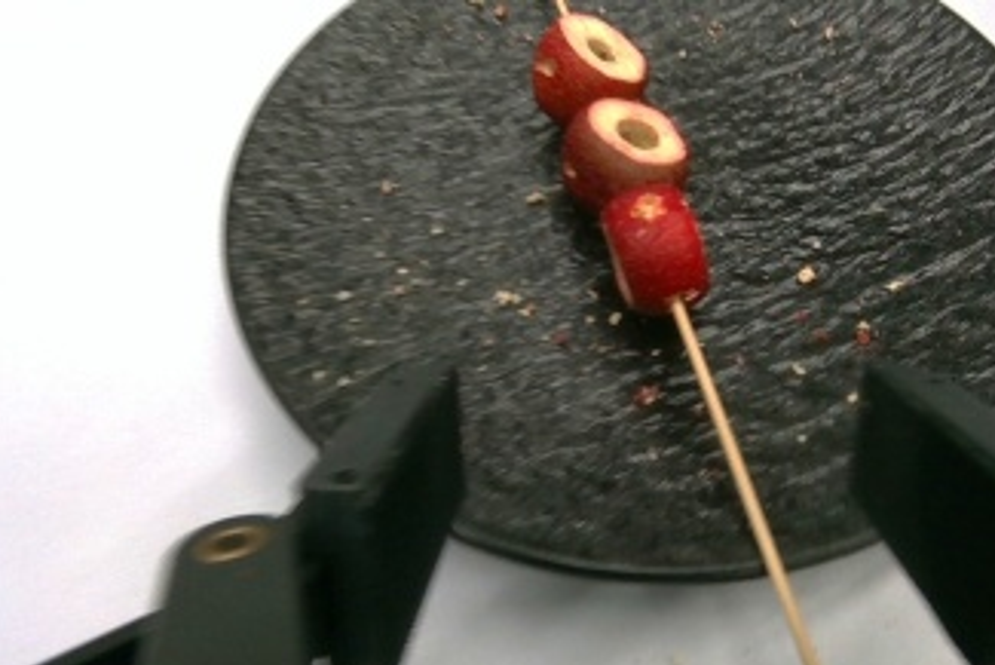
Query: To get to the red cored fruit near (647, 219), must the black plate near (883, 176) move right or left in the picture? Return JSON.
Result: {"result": "left"}
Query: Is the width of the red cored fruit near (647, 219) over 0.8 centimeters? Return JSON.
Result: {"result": true}
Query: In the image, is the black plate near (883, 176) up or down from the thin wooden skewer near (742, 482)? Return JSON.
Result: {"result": "up"}
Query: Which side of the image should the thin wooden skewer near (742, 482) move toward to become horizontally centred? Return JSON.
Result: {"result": "left"}
